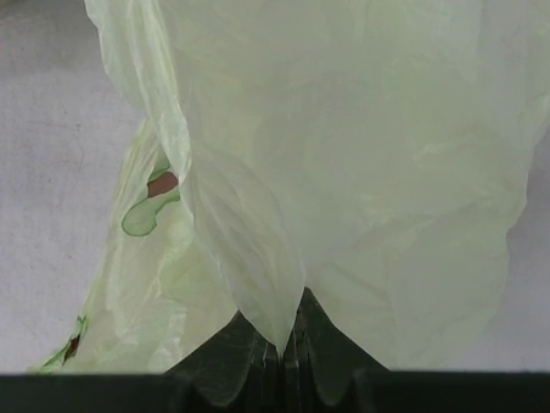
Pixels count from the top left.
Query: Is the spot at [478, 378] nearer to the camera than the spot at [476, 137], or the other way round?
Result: spot at [478, 378]
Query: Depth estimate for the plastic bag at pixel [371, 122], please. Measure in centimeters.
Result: 23.1
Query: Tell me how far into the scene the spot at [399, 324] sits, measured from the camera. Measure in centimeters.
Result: 25.8
